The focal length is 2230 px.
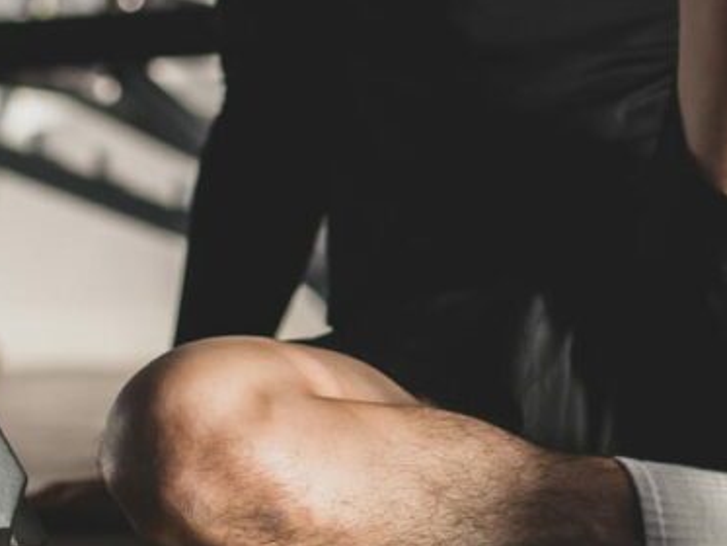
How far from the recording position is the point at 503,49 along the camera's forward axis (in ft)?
4.61

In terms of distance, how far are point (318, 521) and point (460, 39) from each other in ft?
1.24

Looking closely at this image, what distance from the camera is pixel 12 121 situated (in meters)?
6.61

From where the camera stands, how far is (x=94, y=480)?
1593 mm

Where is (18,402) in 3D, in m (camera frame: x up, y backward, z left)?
(-0.23, -3.95, 0.60)

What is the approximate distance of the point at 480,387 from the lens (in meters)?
1.30

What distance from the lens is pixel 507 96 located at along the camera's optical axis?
1.39m

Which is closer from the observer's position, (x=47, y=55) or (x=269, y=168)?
(x=269, y=168)

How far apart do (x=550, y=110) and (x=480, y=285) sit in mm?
124

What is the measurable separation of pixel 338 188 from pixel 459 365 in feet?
0.66

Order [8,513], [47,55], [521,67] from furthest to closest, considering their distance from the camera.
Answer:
[47,55] > [521,67] > [8,513]

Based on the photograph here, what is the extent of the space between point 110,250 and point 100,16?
3.24m

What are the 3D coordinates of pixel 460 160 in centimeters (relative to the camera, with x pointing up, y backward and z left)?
(7, -139, -6)

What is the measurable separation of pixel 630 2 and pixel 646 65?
0.04 meters

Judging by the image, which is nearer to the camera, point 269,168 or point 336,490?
point 336,490

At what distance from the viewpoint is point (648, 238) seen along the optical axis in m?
1.32

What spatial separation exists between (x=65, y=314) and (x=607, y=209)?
18.0 feet

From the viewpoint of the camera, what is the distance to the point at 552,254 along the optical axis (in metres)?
1.36

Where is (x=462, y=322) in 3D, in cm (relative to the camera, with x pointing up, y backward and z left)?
(-3, -133, -6)

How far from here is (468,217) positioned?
138cm

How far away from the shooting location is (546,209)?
4.48 ft

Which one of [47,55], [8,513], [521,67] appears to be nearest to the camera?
[8,513]

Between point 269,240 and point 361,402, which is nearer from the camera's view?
point 361,402
